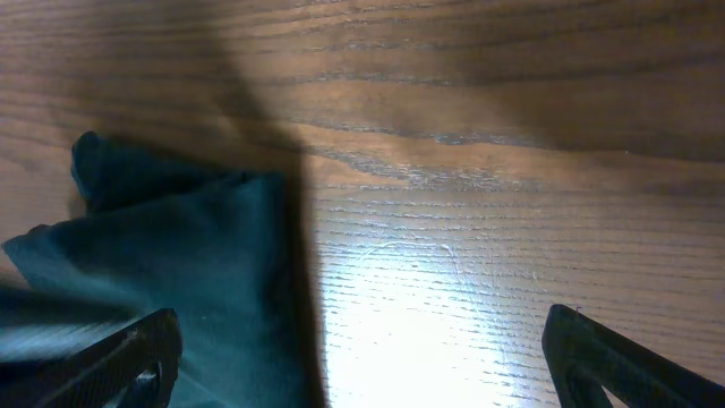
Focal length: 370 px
Prompt: Question for the scene: gripper goes 4 cm ahead in its facing direction — is the fabric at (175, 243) still beyond it?
[A] Yes
[B] No
Response: [A] Yes

Prompt: In order to align with the fabric, should the arm translate left or right?
[A] right
[B] left
Response: [B] left

